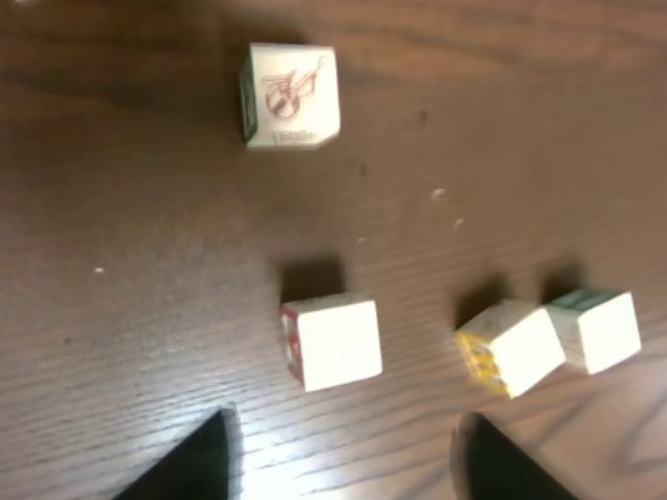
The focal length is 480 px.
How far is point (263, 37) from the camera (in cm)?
19.3
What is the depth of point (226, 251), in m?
0.19
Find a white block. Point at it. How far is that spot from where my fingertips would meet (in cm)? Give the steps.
Where the fingertips would meet: at (344, 435), depth ≈ 9.5 cm
White block: at (592, 314), depth ≈ 22.7 cm
Ahead = object depth − fingertip depth = 22.7 − 9.5 = 13.2 cm
Right of the fingertips ≈ 11.7 cm
Down from the fingertips ≈ -1.1 cm
Total distance = √(ahead² + right² + down²) = √(13.2² + 11.7² + (-1.1)²) = 17.7 cm
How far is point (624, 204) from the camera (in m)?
0.27
